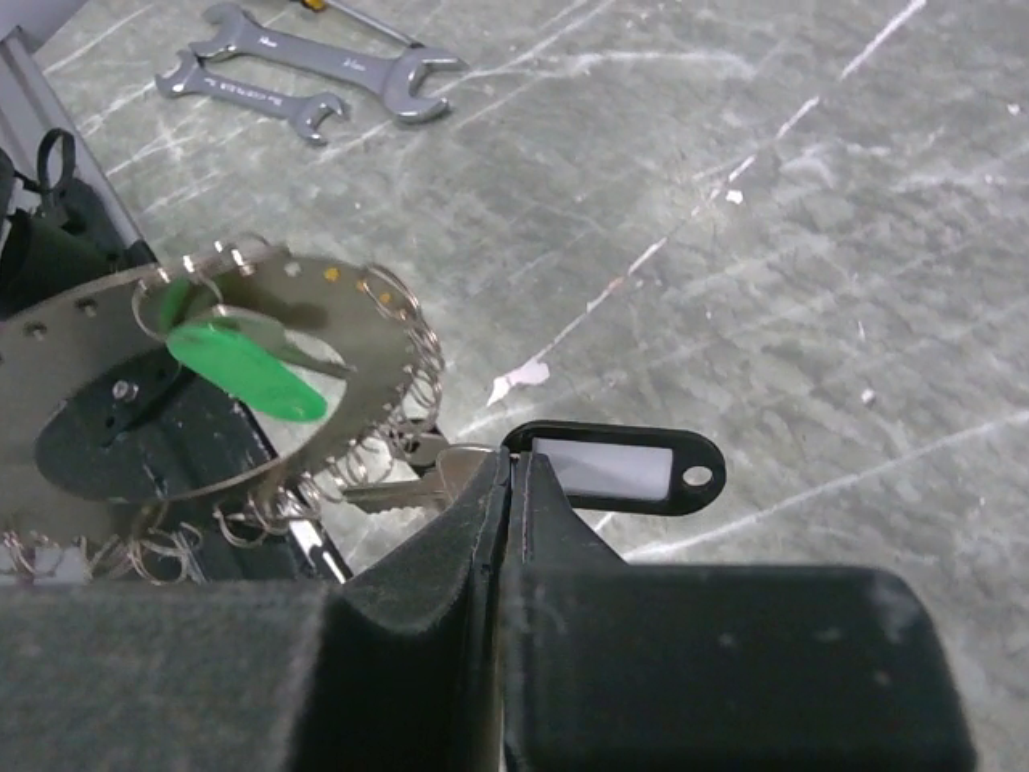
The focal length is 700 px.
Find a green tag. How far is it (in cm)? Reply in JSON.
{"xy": [214, 353], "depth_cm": 16.9}
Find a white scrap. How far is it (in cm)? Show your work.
Location: (531, 373)
Endpoints: (492, 391), (548, 366)
Span in the image = sqrt((548 - 492)^2 + (391 - 366)^2) = 61 px
Physical span ≈ 2.9 cm
Distance = focal length * physical span / span in the image = 700 * 2.9 / 61 = 33.3 cm
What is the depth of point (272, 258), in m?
0.168
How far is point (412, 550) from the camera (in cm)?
9.2
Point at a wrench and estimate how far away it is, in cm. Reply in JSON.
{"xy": [304, 111], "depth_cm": 42.6}
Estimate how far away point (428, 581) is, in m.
0.079
